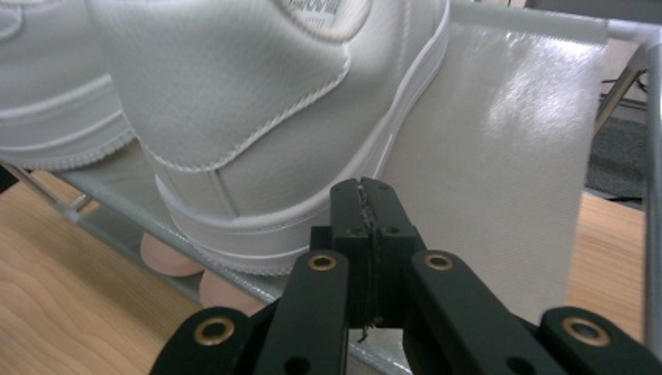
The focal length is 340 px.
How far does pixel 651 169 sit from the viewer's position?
0.157 m

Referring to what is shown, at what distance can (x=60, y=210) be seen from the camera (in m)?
0.390

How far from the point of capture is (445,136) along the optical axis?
0.184m

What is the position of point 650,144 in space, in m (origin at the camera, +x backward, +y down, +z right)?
(-0.167, -0.022, 0.159)

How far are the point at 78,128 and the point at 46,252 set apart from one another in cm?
30.2

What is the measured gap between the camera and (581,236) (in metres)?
0.335

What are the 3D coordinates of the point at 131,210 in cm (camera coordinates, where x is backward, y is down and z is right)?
(-16.0, 1.0, -9.4)

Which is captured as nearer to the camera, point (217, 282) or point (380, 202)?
point (380, 202)

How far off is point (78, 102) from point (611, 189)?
141.0 cm

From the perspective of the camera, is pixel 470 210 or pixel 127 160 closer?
pixel 470 210

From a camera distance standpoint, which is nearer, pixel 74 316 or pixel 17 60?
pixel 17 60

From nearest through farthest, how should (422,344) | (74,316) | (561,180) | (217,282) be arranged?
1. (422,344)
2. (561,180)
3. (217,282)
4. (74,316)

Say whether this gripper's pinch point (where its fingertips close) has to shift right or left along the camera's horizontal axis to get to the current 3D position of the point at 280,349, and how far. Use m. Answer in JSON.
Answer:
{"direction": "left", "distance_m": 0.017}

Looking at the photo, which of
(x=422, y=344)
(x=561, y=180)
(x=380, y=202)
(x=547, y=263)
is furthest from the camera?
(x=561, y=180)

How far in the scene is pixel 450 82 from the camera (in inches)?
8.26

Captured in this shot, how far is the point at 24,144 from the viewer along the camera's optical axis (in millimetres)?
158

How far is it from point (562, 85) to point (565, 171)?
6.8cm

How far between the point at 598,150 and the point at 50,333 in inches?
61.08

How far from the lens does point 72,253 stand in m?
0.371

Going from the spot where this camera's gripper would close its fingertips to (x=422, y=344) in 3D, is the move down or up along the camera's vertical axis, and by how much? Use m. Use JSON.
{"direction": "down", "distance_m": 0.024}

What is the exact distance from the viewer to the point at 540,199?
155 millimetres

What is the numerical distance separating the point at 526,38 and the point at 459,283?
23.0cm

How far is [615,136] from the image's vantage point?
49.13 inches

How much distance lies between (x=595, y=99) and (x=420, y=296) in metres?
0.193

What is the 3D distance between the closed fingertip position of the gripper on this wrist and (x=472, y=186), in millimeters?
80

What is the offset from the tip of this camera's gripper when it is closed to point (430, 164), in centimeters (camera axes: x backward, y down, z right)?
(-6.3, -2.0, 4.3)

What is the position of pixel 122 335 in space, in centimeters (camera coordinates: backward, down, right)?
(-31.2, 13.6, -19.2)
